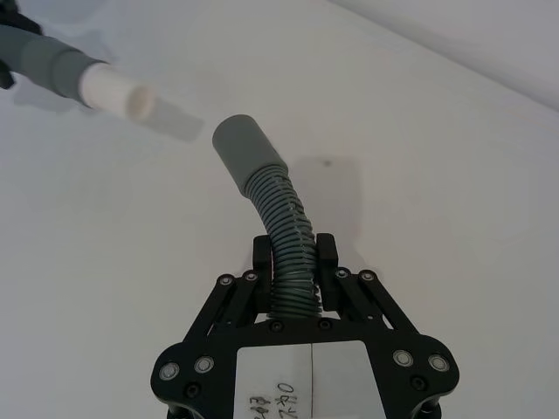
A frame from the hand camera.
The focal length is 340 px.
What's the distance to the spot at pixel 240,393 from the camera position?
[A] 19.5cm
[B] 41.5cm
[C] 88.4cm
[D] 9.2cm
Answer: [D] 9.2cm
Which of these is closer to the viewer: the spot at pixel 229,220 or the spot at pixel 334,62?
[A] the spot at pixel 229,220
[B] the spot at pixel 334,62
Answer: [A] the spot at pixel 229,220
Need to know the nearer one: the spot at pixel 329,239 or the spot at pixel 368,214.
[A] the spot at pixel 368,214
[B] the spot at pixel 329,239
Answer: [B] the spot at pixel 329,239
